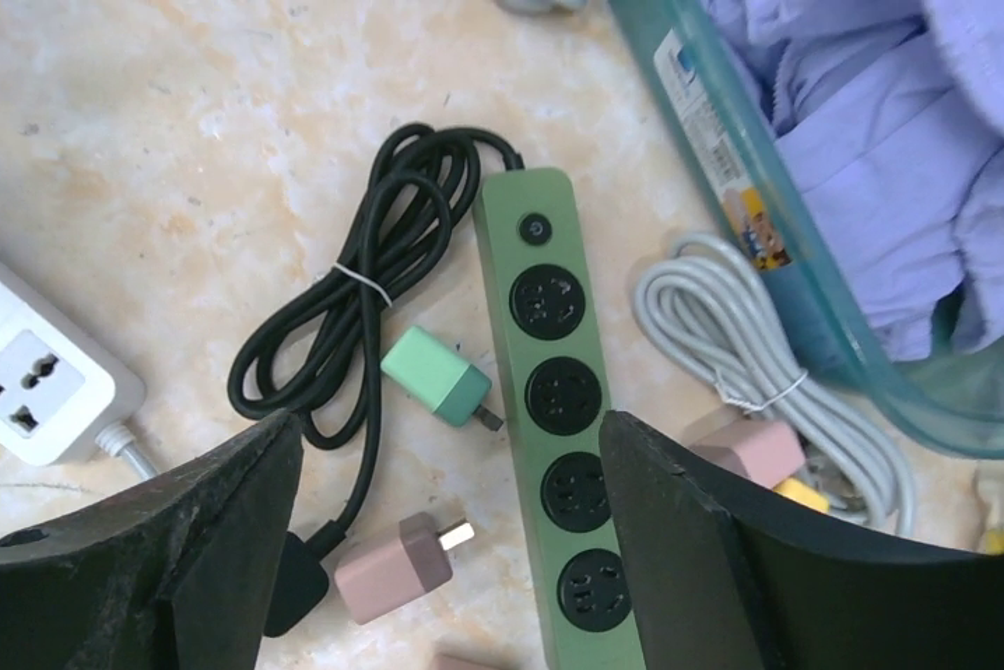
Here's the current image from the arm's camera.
[request] Starting your eye at the pink plug at (396, 568) in the image and moving it to the green socket strip, does your gaze move left or right?
[reply] Right
[request] Trading the positions of the green socket strip and the pink plug at (396, 568), which of them, the pink plug at (396, 568) or the green socket strip, moves to the left?
[reply] The green socket strip
